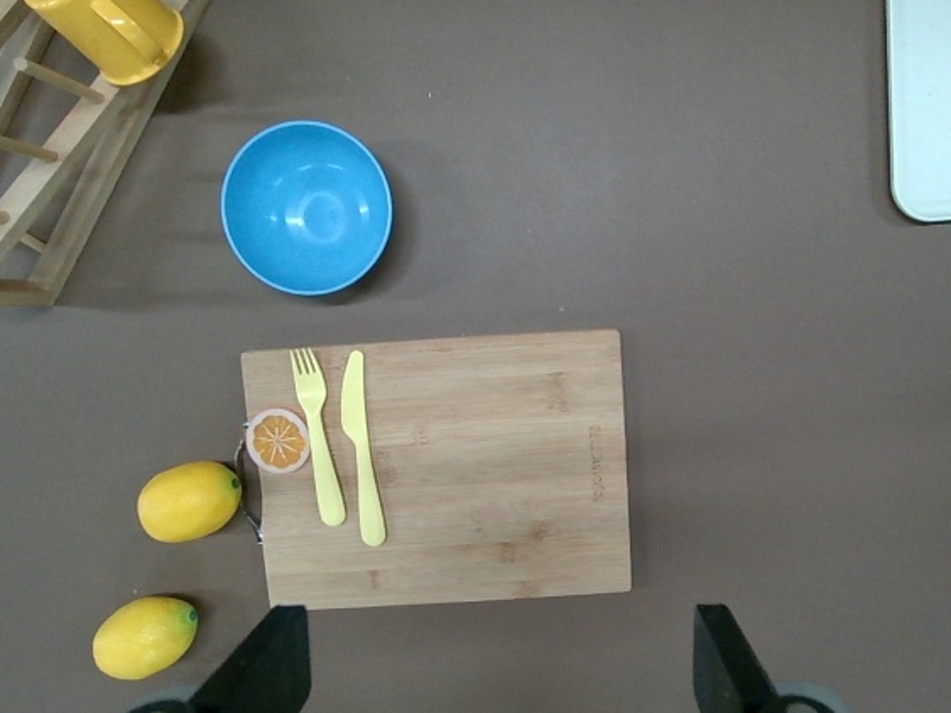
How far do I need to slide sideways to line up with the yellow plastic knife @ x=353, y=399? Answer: 0.155 meters to the left or so.
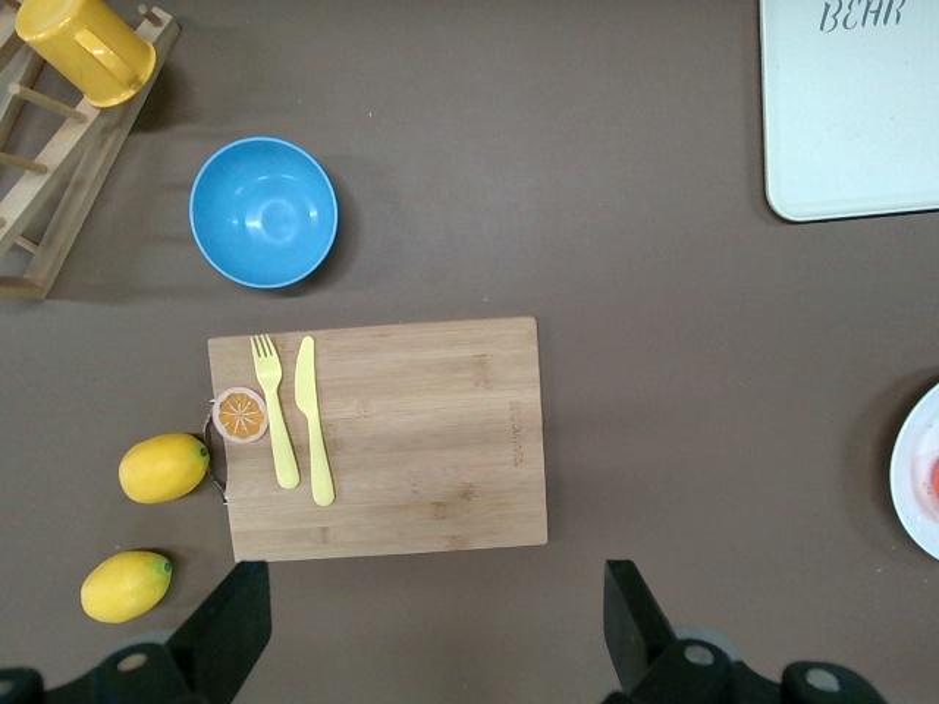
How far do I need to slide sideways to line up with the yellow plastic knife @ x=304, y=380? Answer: 0.160 meters to the left or so.
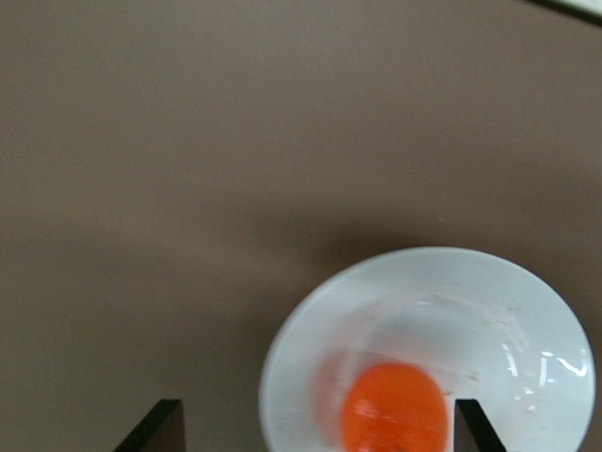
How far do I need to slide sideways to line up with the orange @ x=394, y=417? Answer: 0.039 meters to the right or so.
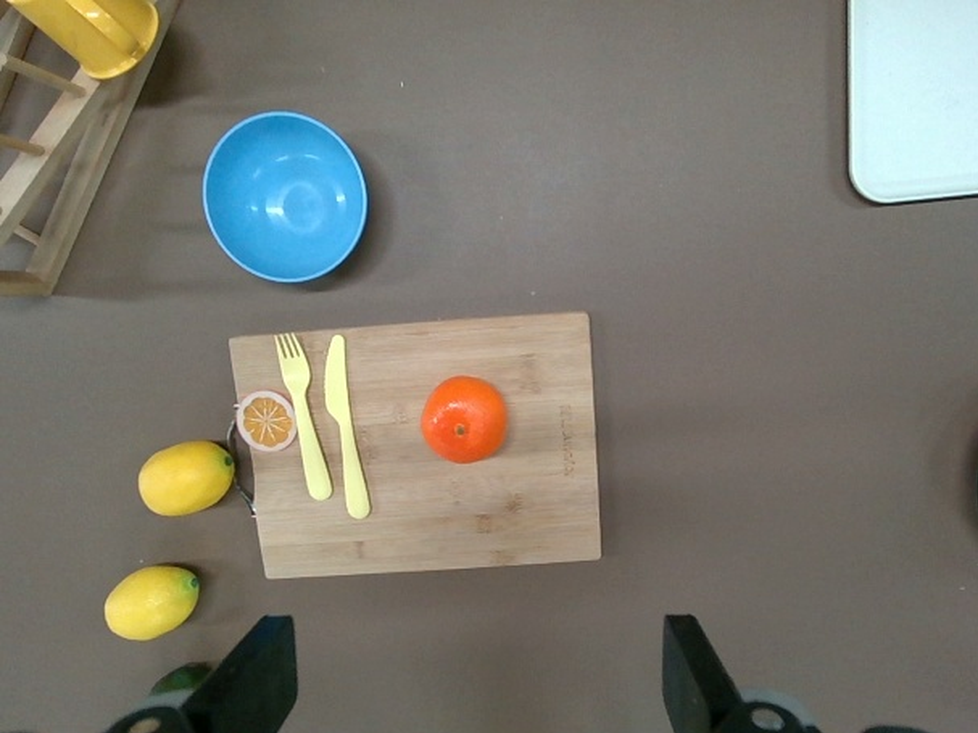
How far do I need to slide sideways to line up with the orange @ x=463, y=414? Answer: 0.038 meters to the left or so.
